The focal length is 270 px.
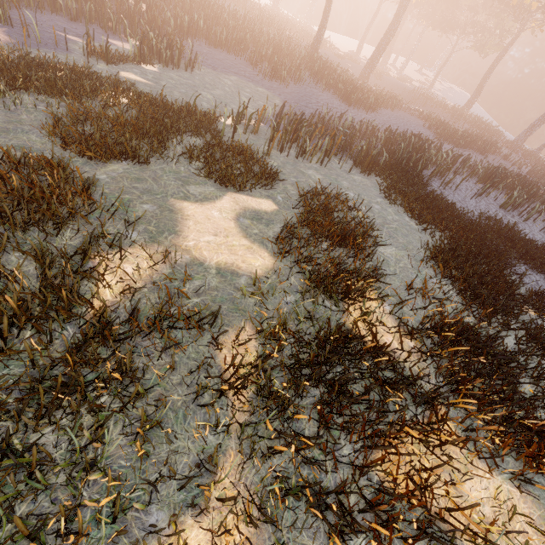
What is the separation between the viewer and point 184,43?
17484mm

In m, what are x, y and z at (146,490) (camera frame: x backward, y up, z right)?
(-2.37, -1.89, -1.10)

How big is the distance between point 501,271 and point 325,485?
28.5 feet

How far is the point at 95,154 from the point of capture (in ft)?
20.1

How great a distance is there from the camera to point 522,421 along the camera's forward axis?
418cm

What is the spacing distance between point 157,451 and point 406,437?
292 centimetres

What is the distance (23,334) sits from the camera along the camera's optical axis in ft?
10.3

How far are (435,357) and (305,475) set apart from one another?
302 centimetres

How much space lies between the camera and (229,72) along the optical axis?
1733 cm

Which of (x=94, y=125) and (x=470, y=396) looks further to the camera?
(x=94, y=125)

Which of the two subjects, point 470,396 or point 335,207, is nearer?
point 470,396

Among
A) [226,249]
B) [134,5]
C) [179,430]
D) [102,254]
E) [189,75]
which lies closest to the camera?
[179,430]

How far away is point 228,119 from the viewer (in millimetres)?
10758

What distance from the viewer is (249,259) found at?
206 inches

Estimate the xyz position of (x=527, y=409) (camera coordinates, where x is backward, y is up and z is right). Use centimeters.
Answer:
(-424, -213, 397)

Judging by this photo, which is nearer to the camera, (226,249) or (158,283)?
(158,283)

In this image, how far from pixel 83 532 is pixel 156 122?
877cm

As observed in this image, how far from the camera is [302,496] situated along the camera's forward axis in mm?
2760

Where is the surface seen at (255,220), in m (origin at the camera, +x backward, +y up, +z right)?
(-6.23, 1.20, -0.40)

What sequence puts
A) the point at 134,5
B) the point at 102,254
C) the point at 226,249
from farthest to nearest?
1. the point at 134,5
2. the point at 226,249
3. the point at 102,254

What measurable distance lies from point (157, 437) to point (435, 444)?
11.9 feet

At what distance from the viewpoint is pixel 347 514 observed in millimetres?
2746

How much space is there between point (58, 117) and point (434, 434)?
10.1 meters
